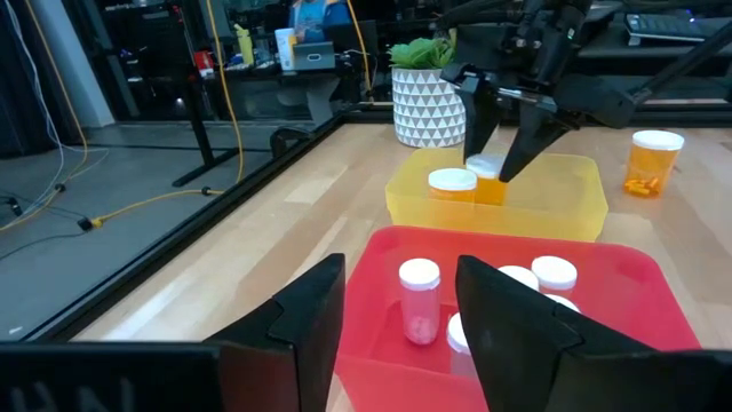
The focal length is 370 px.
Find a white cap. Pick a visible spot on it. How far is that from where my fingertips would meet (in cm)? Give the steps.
Where the fingertips would meet: at (403, 274), depth ≈ 11.0 cm
White cap: at (418, 269), depth ≈ 24.6 cm
Ahead = object depth − fingertip depth = 24.6 − 11.0 = 13.6 cm
Right of the fingertips ≈ 2.2 cm
Down from the fingertips ≈ 2.1 cm
Total distance = √(ahead² + right² + down²) = √(13.6² + 2.2² + 2.1²) = 13.9 cm
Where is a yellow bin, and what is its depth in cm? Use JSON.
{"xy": [567, 176], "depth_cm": 38.2}
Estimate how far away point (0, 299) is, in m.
1.637
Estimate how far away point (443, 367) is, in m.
0.251
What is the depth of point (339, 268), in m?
0.095
